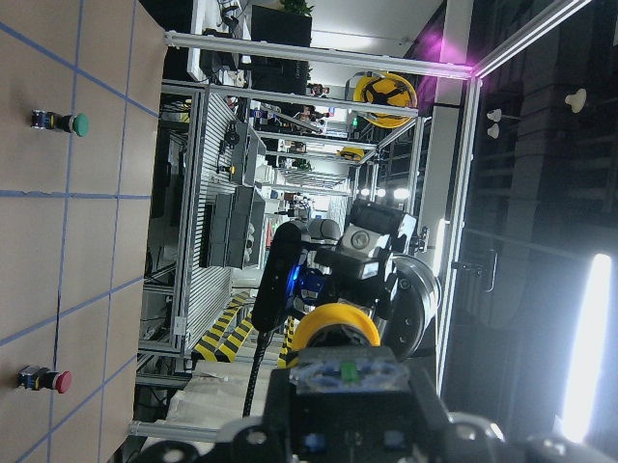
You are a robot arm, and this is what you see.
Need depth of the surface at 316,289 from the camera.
~0.35 m
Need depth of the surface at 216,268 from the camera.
~2.55 m
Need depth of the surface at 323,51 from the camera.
~1.31 m
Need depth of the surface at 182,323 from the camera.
~1.96 m
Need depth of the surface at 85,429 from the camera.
~1.07 m
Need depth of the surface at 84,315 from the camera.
~1.00 m
